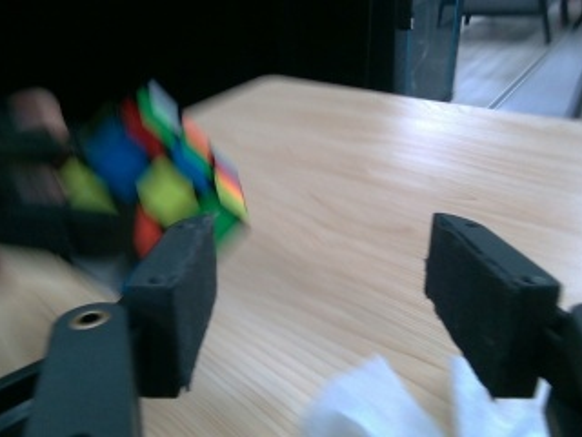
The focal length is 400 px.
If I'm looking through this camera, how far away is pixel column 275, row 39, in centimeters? Close to 144.0 cm.
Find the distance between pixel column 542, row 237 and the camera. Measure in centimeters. I'd say 27.3 cm.
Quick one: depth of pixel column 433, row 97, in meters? About 1.823 m.
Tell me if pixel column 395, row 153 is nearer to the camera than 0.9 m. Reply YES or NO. YES
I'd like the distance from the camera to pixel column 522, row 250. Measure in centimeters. Looks like 26.5 cm.
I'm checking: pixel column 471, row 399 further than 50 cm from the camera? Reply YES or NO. NO
